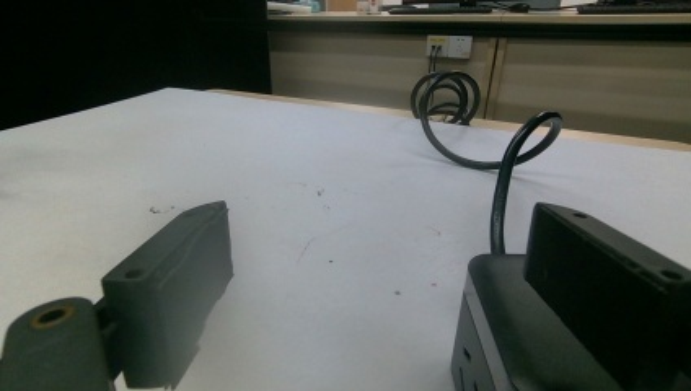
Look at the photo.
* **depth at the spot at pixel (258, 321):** 17.5 centimeters
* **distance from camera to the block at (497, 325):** 10.1 centimeters
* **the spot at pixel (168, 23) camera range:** 103.2 centimeters
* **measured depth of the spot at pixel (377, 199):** 27.9 centimeters
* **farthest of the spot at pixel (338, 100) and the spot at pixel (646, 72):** The spot at pixel (338, 100)
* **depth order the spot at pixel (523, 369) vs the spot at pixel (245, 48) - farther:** The spot at pixel (245, 48)
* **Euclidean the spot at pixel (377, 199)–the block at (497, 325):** 18.2 centimeters
